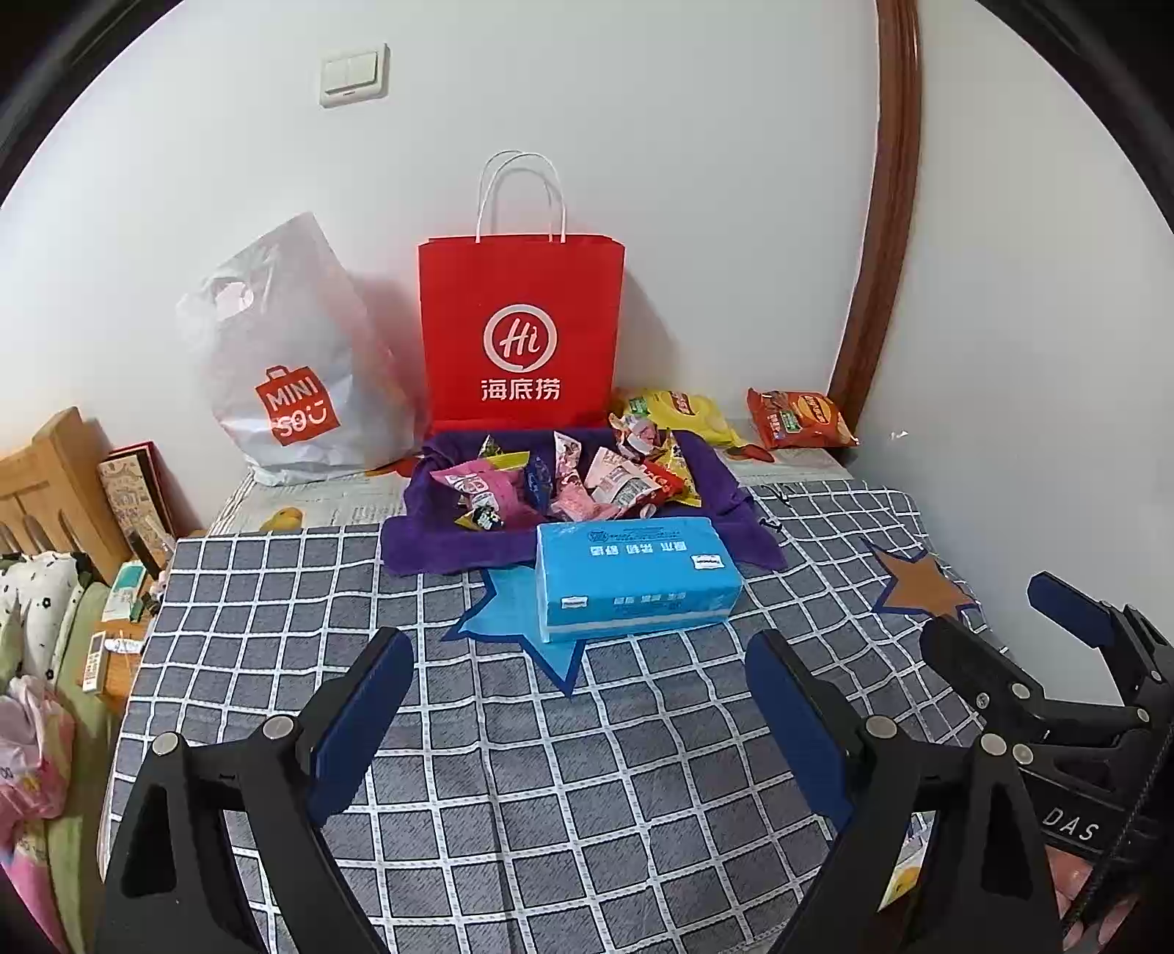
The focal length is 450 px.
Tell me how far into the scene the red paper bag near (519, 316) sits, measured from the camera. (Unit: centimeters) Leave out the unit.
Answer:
47.5
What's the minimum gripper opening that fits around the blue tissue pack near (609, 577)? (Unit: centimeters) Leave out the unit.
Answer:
9.2
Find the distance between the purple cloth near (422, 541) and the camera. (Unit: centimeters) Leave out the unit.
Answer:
38.0
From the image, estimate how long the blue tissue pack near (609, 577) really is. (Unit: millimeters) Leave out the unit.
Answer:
157
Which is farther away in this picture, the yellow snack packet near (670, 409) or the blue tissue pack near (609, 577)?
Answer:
yellow snack packet
